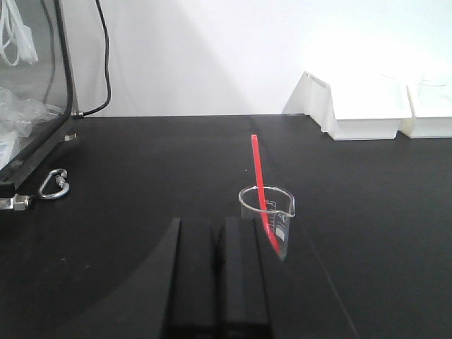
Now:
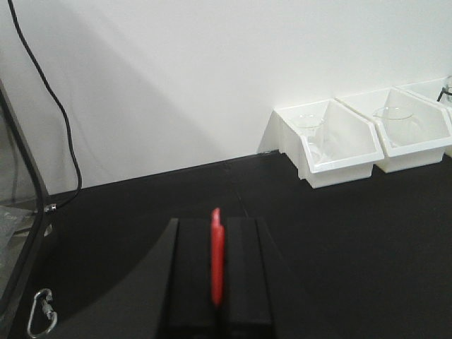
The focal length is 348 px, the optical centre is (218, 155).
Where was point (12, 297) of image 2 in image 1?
[31, 155]
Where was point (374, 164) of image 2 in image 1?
[399, 129]
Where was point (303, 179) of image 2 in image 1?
[325, 132]
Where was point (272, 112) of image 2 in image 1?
[303, 73]
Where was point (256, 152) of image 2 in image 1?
[280, 112]
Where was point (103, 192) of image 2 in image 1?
[127, 121]
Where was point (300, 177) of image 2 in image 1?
[323, 131]
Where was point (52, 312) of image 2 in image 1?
[65, 183]
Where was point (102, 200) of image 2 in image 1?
[125, 125]
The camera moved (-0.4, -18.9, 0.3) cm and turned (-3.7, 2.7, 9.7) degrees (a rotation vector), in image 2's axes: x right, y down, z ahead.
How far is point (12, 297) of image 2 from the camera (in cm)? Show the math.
Match in image 1: (31, 155)
Lens distortion: small
Without the rotation = (31, 155) rotated by (3.7, -2.7, -9.7) degrees = (10, 166)
Parallax in y = 166 − 297 = -131 px
Pixels from centre = 166 − 155 = 11 px
Depth = (focal length × move down − pixels from centre × move ahead) / parallax = (348 × (-18.9) − 11 × 0.3) / (-131) = (-6577.2 − 3.3) / (-131) = -6580.5 / (-131) = 50.2 cm
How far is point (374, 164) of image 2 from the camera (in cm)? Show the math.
Match in image 1: (399, 129)
Lens distortion: small
Without the rotation = (399, 129) rotated by (3.7, -2.7, -9.7) degrees = (372, 79)
Parallax in y = 79 − 164 = -85 px
Pixels from centre = 79 − 155 = -76 px
Depth = (focal length × move down − pixels from centre × move ahead) / parallax = (348 × (-18.9) − (-76) × 0.3) / (-85) = (-6577.2 − (-22.8)) / (-85) = -6554.4 / (-85) = 77.1 cm
